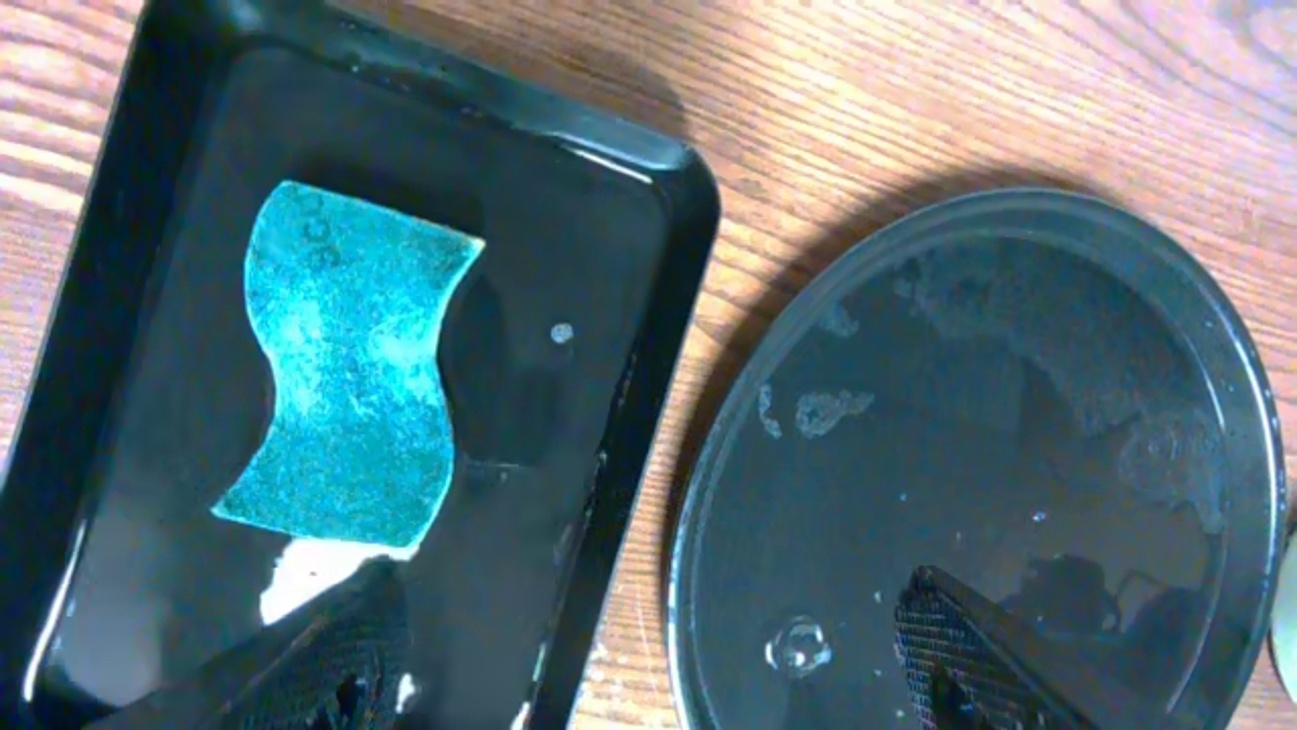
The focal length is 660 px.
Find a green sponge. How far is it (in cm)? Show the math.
Position in the image: (353, 270)
Opposite edges: (325, 538), (371, 206)
Size in the image = sqrt((371 - 325)**2 + (538 - 206)**2) = 335 px
Real size ~ 11.3 cm
Depth = focal length * real size / size in the image = 660 * 11.3 / 335 = 22.3 cm
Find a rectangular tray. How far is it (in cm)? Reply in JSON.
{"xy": [276, 92], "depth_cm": 23.1}
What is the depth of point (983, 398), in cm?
32.6
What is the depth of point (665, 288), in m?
0.268
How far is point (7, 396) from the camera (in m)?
0.218
